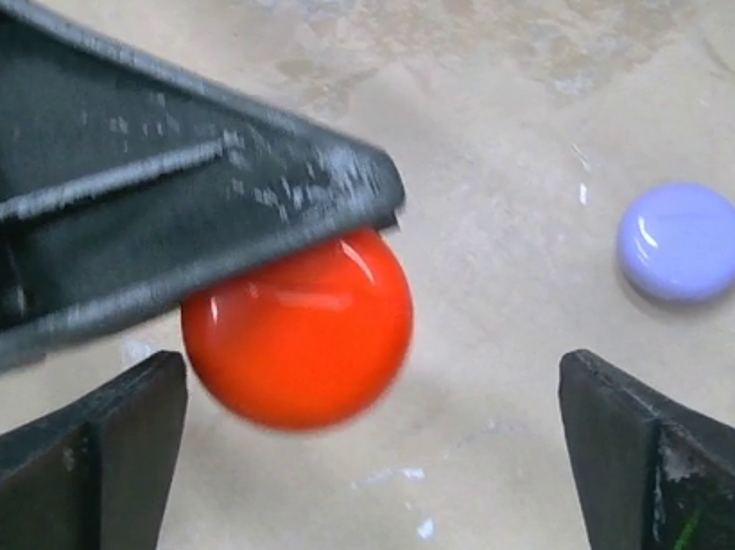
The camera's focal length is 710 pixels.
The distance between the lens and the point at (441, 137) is 33 centimetres.
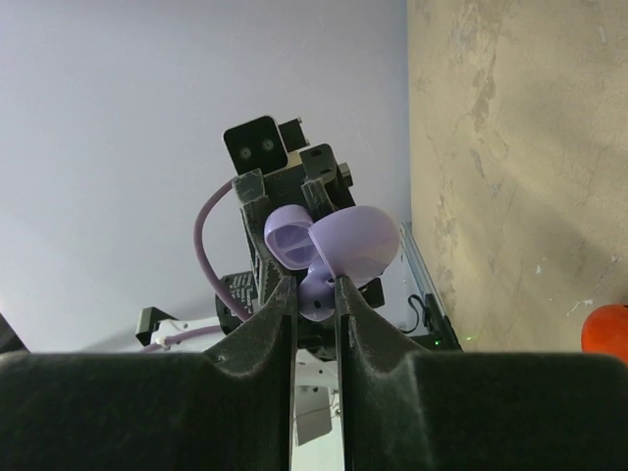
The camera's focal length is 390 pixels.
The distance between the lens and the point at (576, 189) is 22 centimetres.
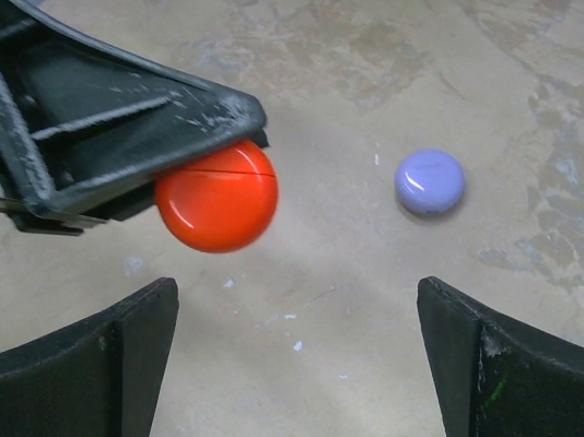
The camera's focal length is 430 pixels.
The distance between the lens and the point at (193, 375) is 31 centimetres.
